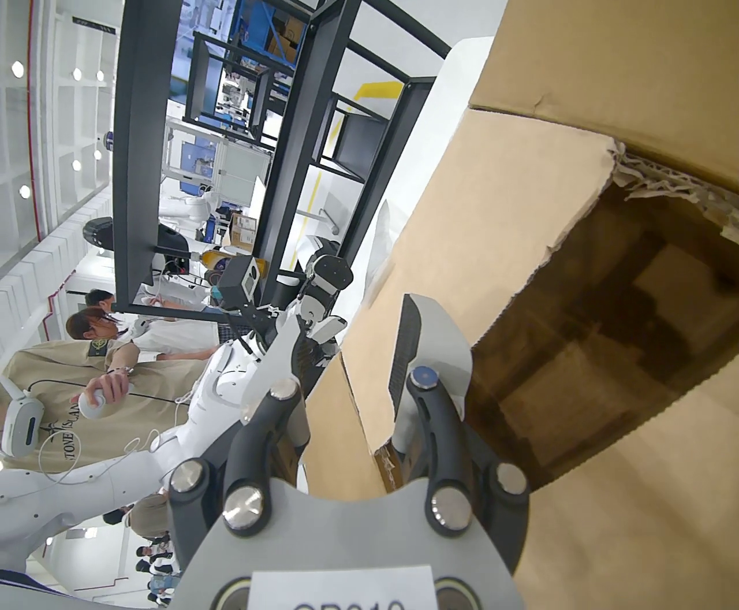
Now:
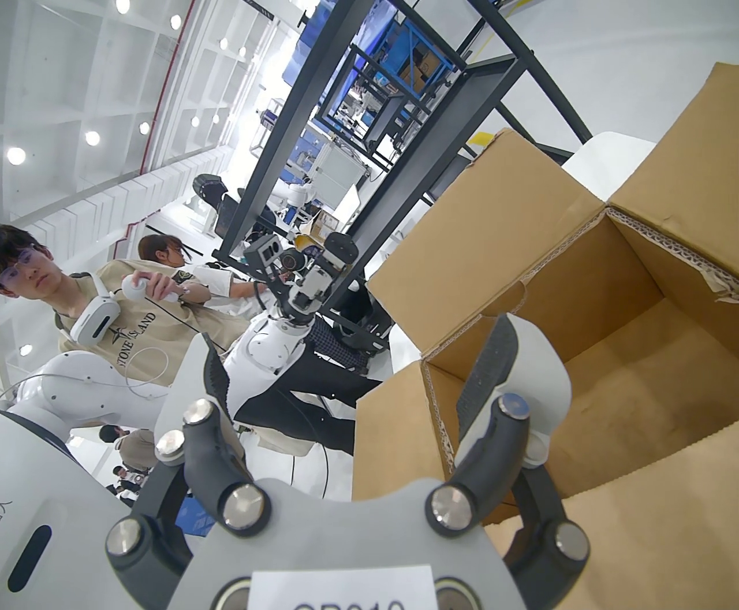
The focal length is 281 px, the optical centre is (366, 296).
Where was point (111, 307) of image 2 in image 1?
[32, 406]
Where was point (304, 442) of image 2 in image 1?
hidden
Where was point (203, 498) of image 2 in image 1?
on the gripper
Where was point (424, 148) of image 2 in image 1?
[298, 115]
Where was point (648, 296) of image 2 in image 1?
hidden
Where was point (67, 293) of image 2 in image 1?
out of view
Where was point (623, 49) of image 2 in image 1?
out of view
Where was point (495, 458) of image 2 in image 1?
on the gripper
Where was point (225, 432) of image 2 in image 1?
on the gripper
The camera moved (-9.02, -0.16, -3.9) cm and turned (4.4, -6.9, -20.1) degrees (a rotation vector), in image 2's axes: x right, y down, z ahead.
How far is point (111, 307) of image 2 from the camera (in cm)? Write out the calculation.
Match in image 1: (32, 406)
Lens distortion: too large to triangulate
Depth: about 73.7 cm
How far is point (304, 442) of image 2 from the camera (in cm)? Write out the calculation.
Match in image 1: hidden, so can't triangulate
Depth: about 127.7 cm
